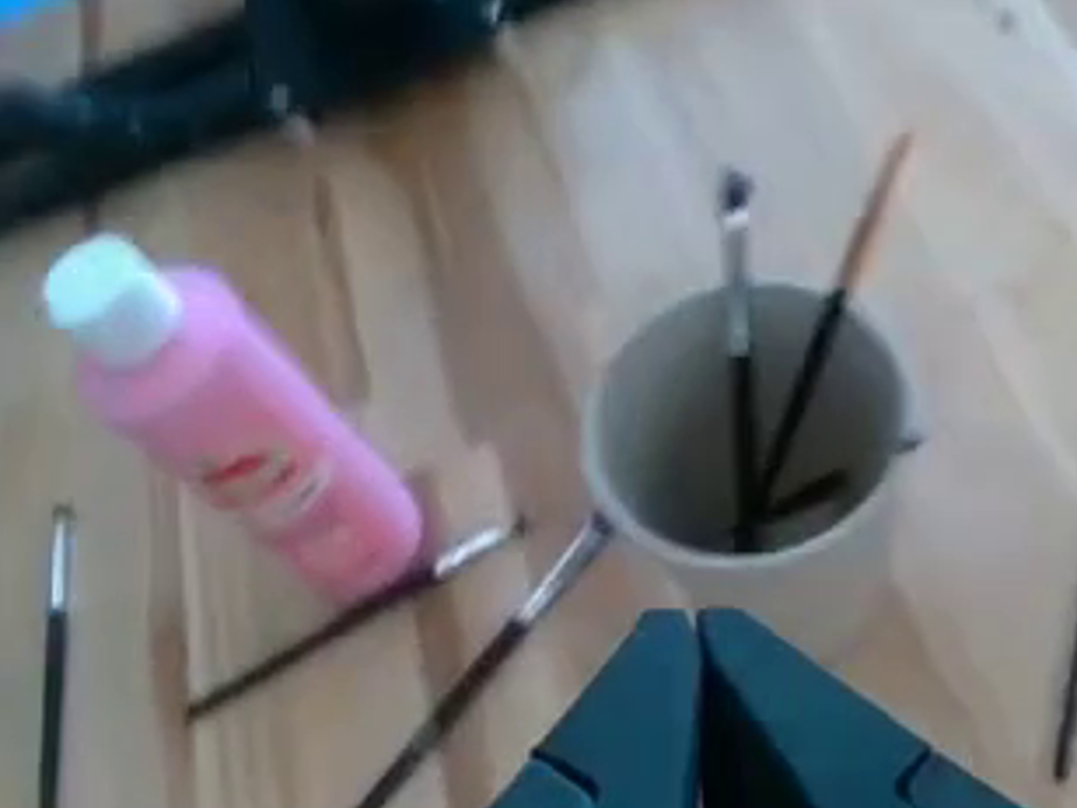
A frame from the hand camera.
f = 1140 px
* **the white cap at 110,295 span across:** 34 millimetres
